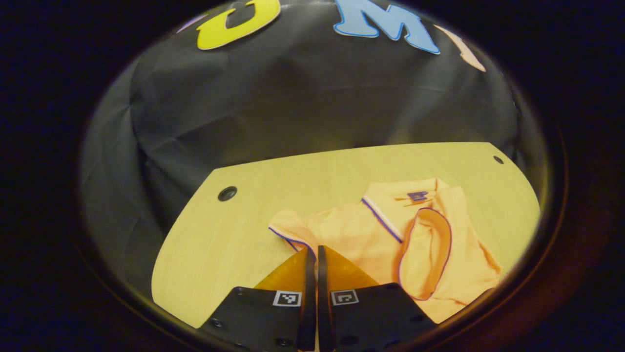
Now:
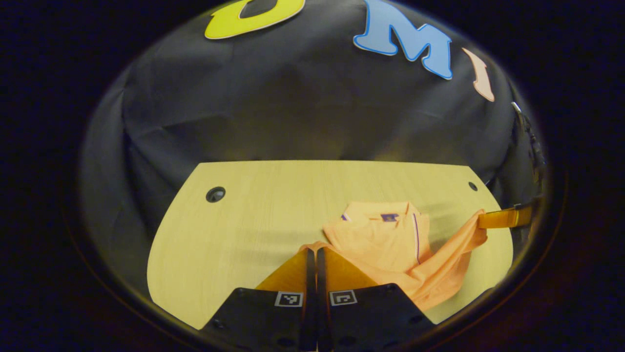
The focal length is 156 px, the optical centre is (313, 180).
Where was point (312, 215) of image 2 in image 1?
[329, 202]
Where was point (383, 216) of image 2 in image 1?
[410, 195]
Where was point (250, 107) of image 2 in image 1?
[254, 105]
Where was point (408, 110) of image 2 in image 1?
[410, 87]
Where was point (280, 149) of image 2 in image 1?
[291, 143]
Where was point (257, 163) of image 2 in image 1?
[270, 161]
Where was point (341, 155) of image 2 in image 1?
[354, 143]
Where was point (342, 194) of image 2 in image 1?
[361, 179]
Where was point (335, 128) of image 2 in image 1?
[342, 114]
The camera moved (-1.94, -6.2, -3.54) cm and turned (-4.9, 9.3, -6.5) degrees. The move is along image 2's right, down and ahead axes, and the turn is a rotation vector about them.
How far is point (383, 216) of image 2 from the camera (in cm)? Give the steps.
Same point in image 1: (410, 195)
Lens distortion: too large to triangulate
Depth by eye ≈ 31.3 cm
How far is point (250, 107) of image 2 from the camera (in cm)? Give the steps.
Same point in image 1: (254, 105)
Lens distortion: too large to triangulate
Depth by eye ≈ 33.6 cm
